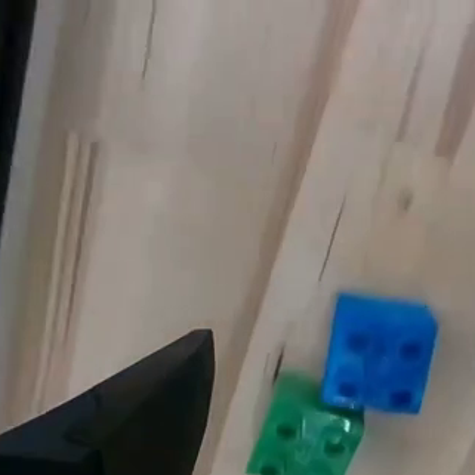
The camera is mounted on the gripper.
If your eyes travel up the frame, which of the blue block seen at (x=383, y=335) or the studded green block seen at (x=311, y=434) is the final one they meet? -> the blue block
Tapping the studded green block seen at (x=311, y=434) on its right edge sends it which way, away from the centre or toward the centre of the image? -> toward the centre
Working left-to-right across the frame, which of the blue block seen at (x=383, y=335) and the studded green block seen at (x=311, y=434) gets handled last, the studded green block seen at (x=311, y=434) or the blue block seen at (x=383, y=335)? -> the blue block
